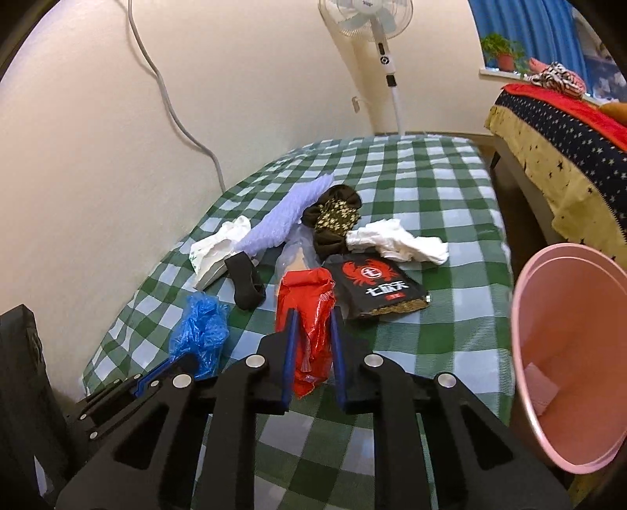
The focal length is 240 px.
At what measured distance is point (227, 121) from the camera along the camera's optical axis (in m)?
0.439

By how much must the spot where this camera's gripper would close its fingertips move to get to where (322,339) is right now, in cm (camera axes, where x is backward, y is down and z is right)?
(1.4, 0.4, 0.4)

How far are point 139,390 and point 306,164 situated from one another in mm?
494

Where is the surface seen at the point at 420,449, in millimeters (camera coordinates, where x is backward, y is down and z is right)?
(-40, 46, 26)

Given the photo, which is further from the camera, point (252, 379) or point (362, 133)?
point (362, 133)

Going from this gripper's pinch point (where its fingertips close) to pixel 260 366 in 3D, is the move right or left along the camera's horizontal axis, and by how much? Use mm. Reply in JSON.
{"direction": "left", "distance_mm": 19}

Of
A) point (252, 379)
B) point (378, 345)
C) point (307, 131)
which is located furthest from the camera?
point (307, 131)

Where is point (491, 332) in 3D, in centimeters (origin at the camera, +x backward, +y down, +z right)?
(-13.0, 5.3, 12.7)

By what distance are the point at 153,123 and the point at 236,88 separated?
235 millimetres

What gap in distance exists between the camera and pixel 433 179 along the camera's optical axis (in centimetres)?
30.4

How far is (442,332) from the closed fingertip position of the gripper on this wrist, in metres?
0.098

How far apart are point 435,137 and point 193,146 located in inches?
19.14

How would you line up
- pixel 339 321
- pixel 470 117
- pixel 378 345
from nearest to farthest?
pixel 339 321
pixel 378 345
pixel 470 117

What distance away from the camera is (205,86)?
0.365 meters

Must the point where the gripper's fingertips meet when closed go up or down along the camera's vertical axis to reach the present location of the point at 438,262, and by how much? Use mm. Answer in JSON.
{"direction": "up", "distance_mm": 32}

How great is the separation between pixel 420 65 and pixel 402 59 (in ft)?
0.360

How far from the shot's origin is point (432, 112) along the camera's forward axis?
1.132m

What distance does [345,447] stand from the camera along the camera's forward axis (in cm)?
11.4

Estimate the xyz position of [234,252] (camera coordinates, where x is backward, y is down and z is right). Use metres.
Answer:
(-0.265, -0.007, -0.089)

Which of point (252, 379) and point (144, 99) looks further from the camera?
point (144, 99)

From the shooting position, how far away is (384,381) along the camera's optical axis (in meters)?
0.066

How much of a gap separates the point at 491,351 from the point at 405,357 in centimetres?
6.4

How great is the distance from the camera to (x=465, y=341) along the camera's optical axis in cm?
13.7

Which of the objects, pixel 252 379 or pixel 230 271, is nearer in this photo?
pixel 252 379

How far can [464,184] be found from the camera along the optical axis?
27.5 centimetres

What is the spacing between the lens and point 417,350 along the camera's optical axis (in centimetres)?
15.0

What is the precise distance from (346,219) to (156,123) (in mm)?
363
